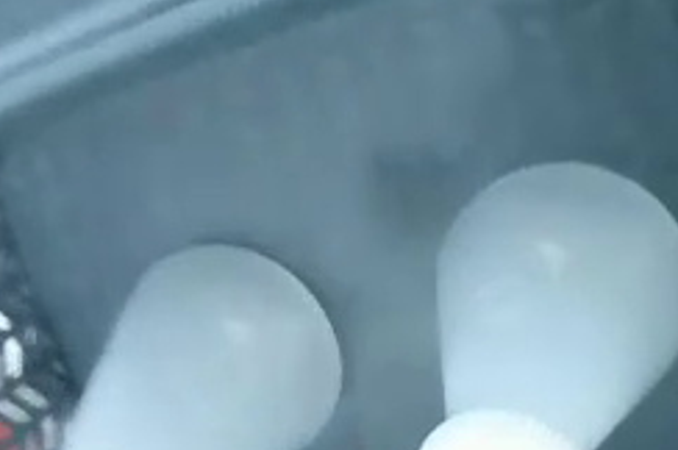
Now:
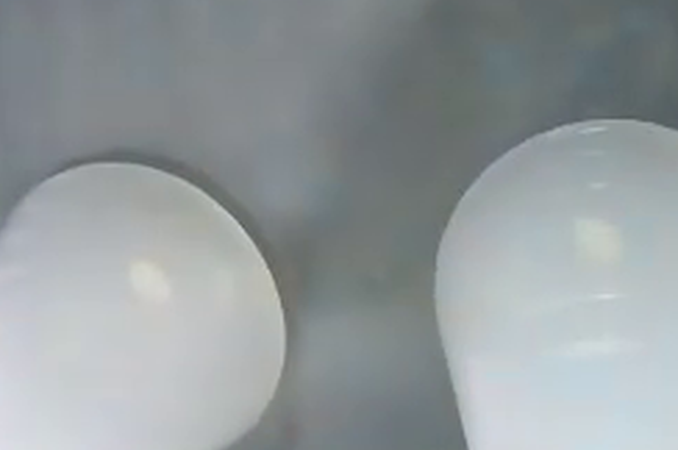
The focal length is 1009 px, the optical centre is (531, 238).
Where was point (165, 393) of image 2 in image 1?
[252, 398]
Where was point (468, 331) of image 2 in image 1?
[446, 321]
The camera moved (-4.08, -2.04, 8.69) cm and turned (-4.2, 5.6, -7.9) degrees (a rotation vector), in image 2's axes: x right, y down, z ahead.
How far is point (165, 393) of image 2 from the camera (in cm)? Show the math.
In image 1: (252, 398)
Lens distortion: too large to triangulate
Depth by eye: about 21.3 cm
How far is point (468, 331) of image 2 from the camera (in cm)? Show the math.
In image 1: (446, 321)
Lens distortion: small
With the camera's turn undone = (446, 321) rotated by (4.2, -5.6, 7.9) degrees = (341, 228)
Parallax in x = 341 - 468 = -127 px
Pixels from centre = 341 - 531 = -190 px
Depth = (focal length * move right - pixels from centre * move ahead) / parallax = (1009 * (-4.08) - (-190) * 8.69) / (-127) = (-4116.72 - (-1651.1)) / (-127) = -2465.62 / (-127) = 19.4 cm
